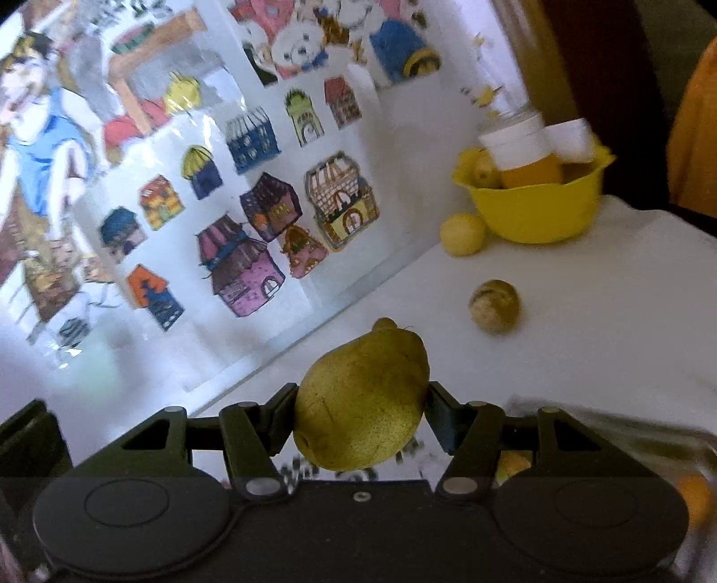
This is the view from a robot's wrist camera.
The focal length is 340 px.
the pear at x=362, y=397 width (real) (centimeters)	5.9
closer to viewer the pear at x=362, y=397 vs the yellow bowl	pear
